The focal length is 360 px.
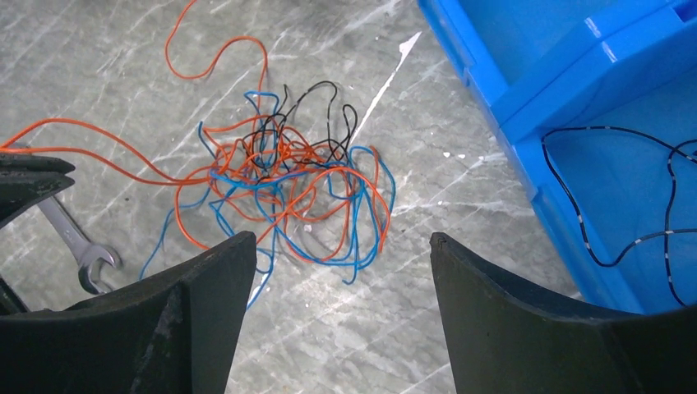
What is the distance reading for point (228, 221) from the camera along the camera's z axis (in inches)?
12.26

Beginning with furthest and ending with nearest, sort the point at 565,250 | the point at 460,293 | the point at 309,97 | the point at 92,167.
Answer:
the point at 92,167 > the point at 309,97 > the point at 565,250 > the point at 460,293

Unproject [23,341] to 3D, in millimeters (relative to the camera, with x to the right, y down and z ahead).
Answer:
(-43, 19, 46)

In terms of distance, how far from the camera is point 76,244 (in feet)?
1.173

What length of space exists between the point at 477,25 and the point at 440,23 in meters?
0.044

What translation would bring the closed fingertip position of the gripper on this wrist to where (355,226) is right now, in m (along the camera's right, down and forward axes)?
(0.006, 0.006, 0.127)

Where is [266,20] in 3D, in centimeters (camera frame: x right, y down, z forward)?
(-7.9, -15.7, 31.8)

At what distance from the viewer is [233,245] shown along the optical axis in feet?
0.410

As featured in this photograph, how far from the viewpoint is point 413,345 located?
0.837 ft

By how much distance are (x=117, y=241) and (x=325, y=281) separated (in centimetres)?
22.2

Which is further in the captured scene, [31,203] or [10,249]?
[10,249]

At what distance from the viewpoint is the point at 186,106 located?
0.336 meters

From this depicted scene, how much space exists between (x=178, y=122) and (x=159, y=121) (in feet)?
0.081

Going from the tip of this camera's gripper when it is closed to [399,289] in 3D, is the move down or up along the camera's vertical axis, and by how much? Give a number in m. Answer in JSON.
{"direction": "down", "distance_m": 0.050}

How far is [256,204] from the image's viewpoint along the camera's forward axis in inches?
11.97

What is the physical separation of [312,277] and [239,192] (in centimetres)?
9.9

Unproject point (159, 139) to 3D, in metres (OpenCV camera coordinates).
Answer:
(-0.190, -0.055, 0.343)

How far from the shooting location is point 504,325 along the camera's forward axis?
75 mm

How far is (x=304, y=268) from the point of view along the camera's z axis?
0.285 metres

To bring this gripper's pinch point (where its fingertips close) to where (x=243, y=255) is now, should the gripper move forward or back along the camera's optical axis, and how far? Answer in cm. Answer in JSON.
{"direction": "back", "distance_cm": 1.8}

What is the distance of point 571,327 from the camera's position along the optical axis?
0.169ft

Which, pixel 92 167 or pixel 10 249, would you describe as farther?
pixel 10 249

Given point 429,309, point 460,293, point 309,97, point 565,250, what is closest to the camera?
point 460,293

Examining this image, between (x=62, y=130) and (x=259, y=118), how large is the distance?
9.80 inches

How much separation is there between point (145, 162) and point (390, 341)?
0.923ft

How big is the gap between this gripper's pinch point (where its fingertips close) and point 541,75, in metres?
0.119

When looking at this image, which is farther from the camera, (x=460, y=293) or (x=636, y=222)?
(x=636, y=222)
